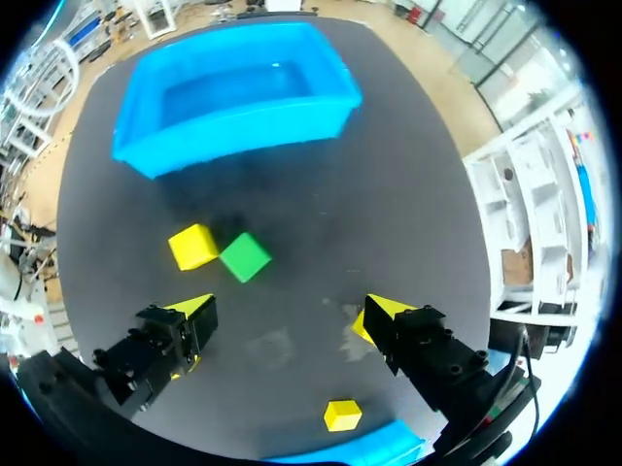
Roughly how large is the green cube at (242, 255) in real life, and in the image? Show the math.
Real span ~ 3.1 cm
Edge pixels: (231, 243), (258, 272)
Apparent span = sqrt((258 - 231)**2 + (272 - 243)**2) = 40 px
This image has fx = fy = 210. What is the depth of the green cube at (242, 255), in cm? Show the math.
Depth = focal length * real span / apparent span = 210 * 3.1 / 40 = 16.3 cm
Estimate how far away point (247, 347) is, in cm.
16.8
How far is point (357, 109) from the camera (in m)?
0.224
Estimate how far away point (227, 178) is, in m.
0.193
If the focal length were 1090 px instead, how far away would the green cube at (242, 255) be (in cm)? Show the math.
Depth = focal length * real span / apparent span = 1090 * 3.1 / 40 = 84.5 cm
